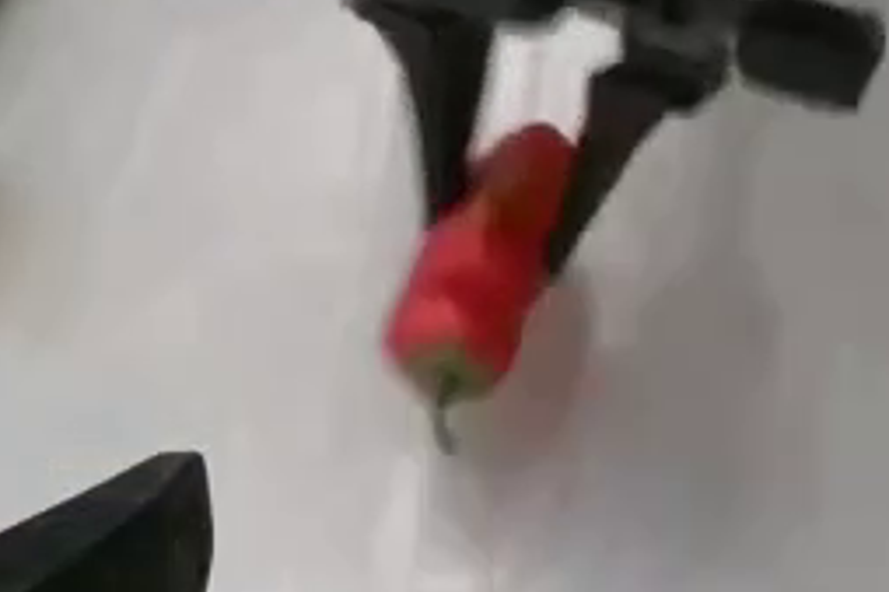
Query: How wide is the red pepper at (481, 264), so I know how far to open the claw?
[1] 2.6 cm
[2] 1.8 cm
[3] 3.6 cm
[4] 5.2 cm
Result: 3
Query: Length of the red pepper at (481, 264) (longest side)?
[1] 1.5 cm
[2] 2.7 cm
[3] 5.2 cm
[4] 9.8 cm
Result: 4
